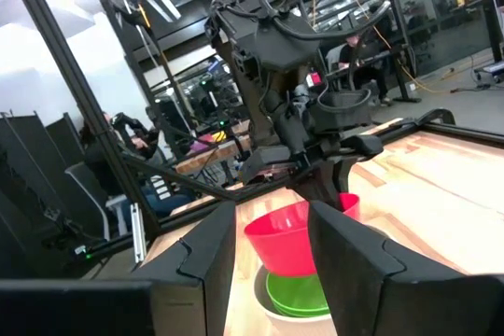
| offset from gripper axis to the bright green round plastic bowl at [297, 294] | right: 0.035m, down: 0.157m |
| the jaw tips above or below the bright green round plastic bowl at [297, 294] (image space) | above |
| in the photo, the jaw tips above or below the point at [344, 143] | below |
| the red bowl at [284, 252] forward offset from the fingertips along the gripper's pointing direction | 0.123m |
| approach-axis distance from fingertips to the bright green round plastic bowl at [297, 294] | 0.130m |
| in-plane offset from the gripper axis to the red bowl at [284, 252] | right: 0.020m, down: 0.105m |
